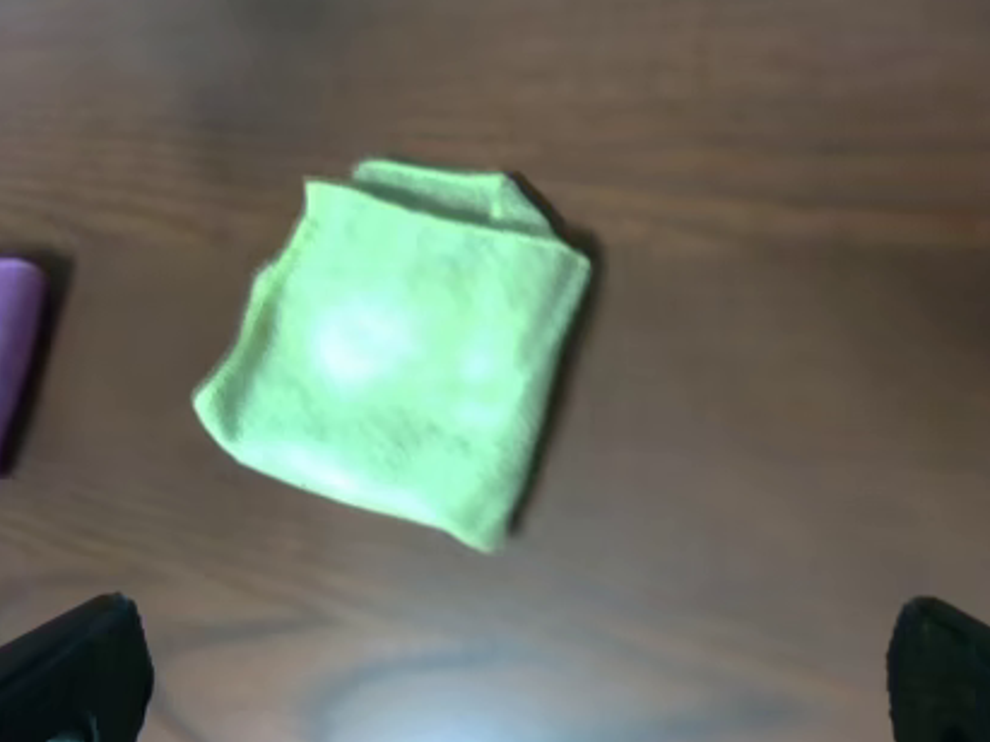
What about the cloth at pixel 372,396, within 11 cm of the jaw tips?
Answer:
No
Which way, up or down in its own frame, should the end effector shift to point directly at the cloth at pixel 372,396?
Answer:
Down
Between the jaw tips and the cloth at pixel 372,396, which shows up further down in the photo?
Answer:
The jaw tips
